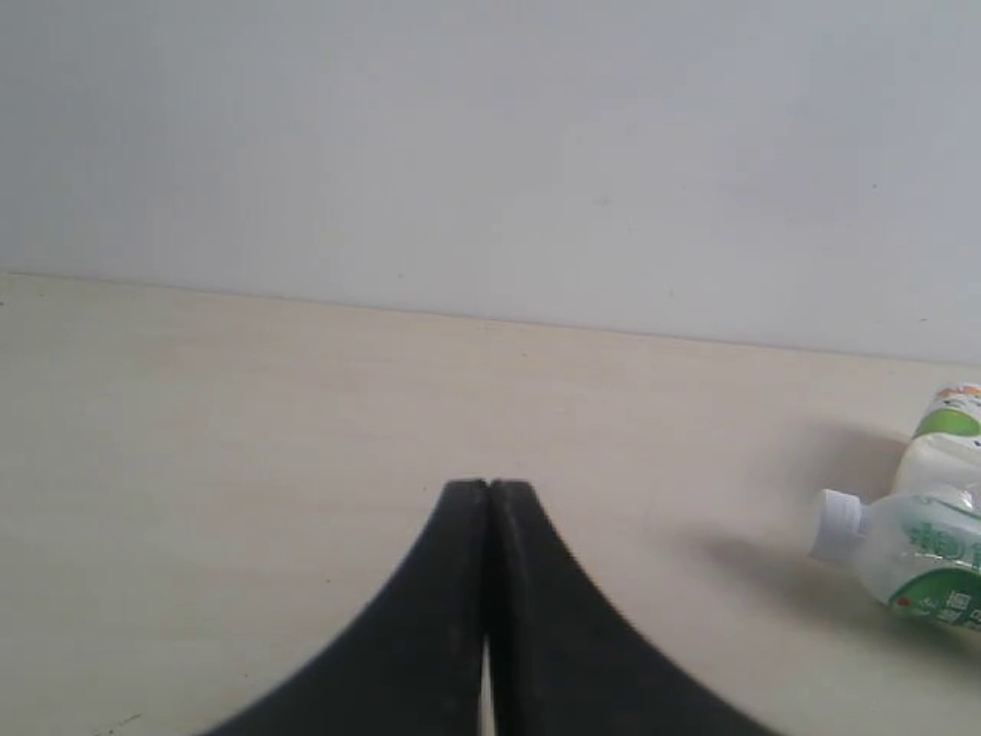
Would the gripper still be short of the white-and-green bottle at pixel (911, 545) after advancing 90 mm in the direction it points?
Yep.
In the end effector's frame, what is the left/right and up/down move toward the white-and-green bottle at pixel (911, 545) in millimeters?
209 mm to the right; 160 mm down.
